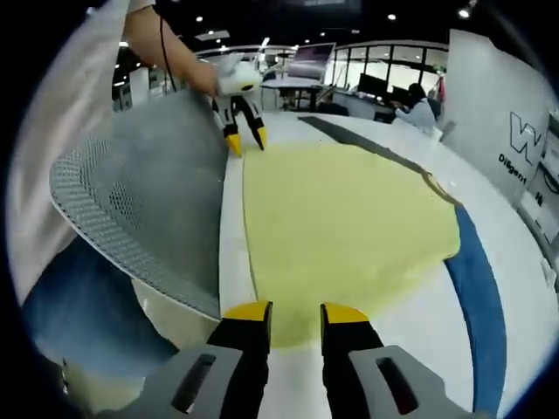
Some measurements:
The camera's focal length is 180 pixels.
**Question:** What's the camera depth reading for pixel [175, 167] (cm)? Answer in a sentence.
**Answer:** Pixel [175, 167] sits 18.8cm from the camera.

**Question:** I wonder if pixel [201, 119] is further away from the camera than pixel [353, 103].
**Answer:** no

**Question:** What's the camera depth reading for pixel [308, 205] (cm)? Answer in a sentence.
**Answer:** From the lens, pixel [308, 205] is about 24.3cm away.

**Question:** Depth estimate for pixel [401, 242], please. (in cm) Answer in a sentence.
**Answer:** The distance from the camera to pixel [401, 242] comes out to 20.1cm.

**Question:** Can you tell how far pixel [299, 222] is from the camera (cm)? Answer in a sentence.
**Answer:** Pixel [299, 222] is at a depth of 21.9cm.

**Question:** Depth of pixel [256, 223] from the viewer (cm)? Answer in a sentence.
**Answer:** From the lens, pixel [256, 223] is about 21.4cm away.

